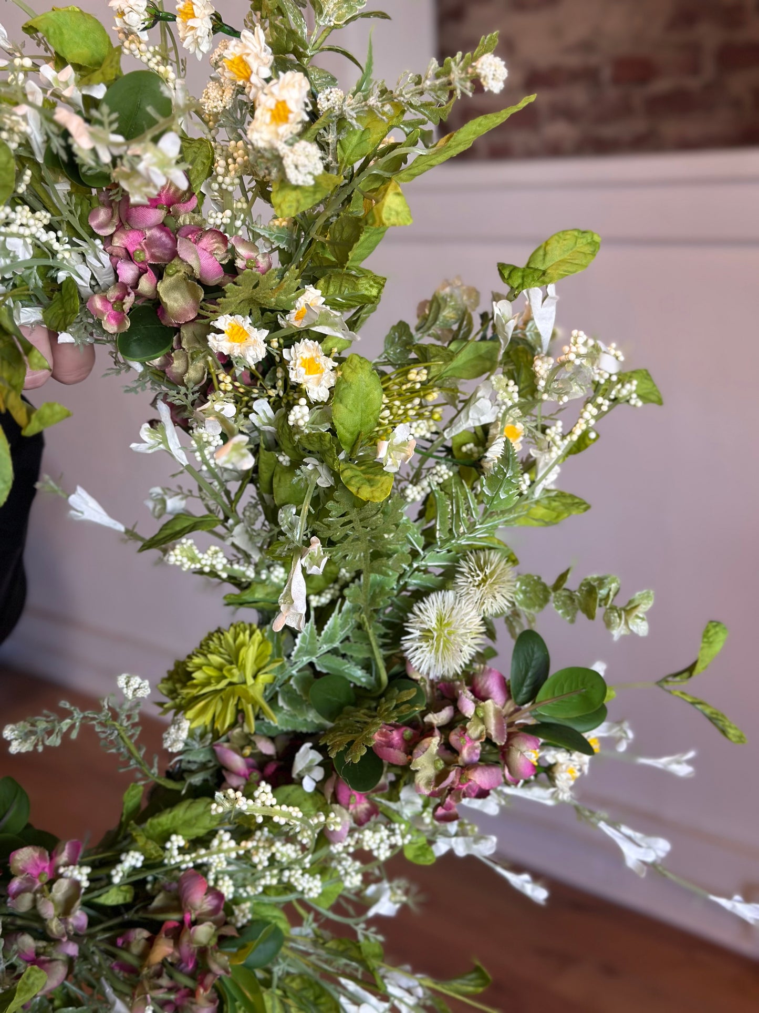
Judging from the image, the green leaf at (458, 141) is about 7.4cm long.
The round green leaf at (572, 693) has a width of 2.6cm.
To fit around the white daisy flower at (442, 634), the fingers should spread 4.0cm.
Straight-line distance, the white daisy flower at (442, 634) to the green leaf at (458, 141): 24.6cm.
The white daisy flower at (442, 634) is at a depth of 69.3cm.
